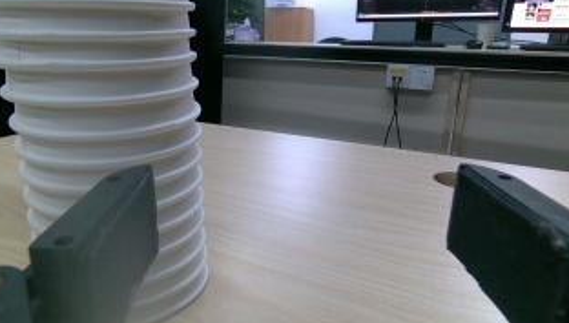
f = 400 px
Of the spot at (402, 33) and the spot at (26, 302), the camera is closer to the spot at (26, 302).
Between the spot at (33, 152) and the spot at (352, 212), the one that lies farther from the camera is the spot at (352, 212).
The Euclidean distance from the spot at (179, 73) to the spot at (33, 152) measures 7.0cm.
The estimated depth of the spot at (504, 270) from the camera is 8.3cm.
